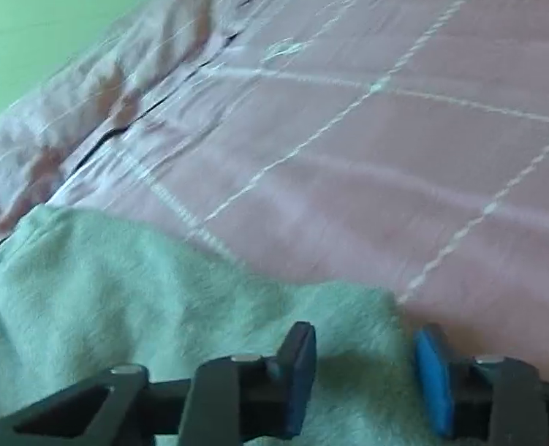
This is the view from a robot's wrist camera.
What is the direct line distance between pixel [273, 193] and pixel [525, 140]?
Options: 0.146m | 0.080m | 0.023m | 0.043m
0.146m
Is the gap between the camera and pixel [520, 227] smaller than 0.09m?
Options: Yes | No
No
How far away from the viewer does pixel [195, 223] sit?
Options: 0.714m | 0.345m
0.345m
